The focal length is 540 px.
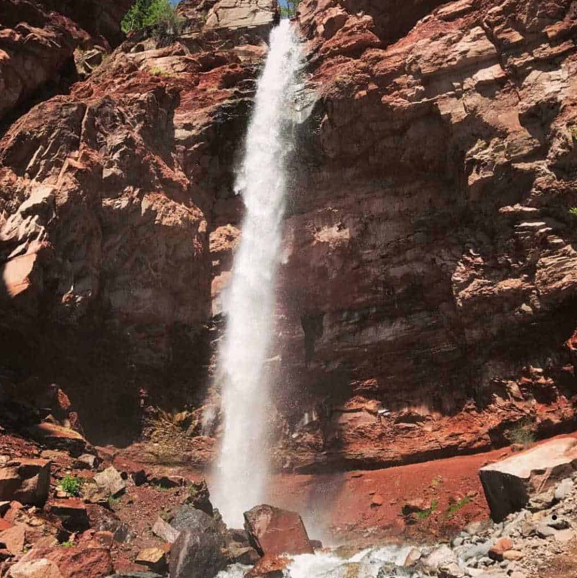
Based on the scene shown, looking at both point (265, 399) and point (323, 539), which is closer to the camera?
point (323, 539)

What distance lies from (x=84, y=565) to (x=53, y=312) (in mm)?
10473

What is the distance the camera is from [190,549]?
11.5 meters

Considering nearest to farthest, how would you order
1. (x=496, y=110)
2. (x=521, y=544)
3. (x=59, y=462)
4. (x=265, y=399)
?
1. (x=521, y=544)
2. (x=59, y=462)
3. (x=496, y=110)
4. (x=265, y=399)

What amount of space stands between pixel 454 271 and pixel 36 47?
18551 millimetres

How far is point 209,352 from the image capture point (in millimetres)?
21554

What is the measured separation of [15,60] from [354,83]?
13.2 m

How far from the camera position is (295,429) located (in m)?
20.2

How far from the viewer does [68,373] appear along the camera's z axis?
59.8ft

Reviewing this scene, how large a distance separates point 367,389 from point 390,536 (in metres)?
5.96

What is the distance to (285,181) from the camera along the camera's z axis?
883 inches

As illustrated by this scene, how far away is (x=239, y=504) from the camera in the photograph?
60.5ft

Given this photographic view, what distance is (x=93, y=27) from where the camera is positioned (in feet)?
92.7

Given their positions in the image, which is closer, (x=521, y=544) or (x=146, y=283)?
(x=521, y=544)

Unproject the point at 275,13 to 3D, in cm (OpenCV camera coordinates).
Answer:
(-70, -1435, 2802)

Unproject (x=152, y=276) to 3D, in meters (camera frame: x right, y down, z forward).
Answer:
(-5.09, -0.45, 20.18)

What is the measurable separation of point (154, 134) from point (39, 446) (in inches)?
504

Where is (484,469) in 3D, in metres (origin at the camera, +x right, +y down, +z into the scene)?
(4.22, 3.89, 11.58)

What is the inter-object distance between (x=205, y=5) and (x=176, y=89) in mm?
9931

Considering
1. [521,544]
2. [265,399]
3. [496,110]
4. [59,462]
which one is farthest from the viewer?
[265,399]

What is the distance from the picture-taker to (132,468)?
57.1 ft

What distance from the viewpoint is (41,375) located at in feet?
57.0

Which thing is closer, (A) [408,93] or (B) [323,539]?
(B) [323,539]
